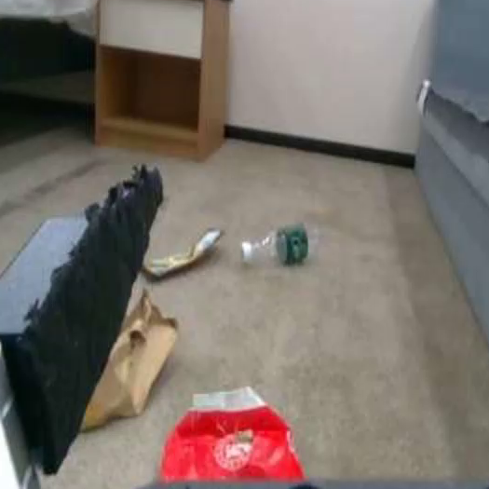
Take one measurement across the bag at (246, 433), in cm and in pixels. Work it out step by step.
Actual span ≈ 14.0 cm
Edge pixels: (170, 435), (291, 433)
Apparent span = sqrt((291 - 170)^2 + (435 - 433)^2) = 121 px
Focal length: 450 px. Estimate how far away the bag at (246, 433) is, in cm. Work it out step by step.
Distance = focal length * actual span / apparent span = 450 * 14.0 / 121 = 52.1 cm
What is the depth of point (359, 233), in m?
1.26
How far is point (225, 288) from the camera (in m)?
0.91
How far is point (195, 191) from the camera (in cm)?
137.9
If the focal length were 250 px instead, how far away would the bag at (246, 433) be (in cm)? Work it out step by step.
Distance = focal length * actual span / apparent span = 250 * 14.0 / 121 = 28.9 cm
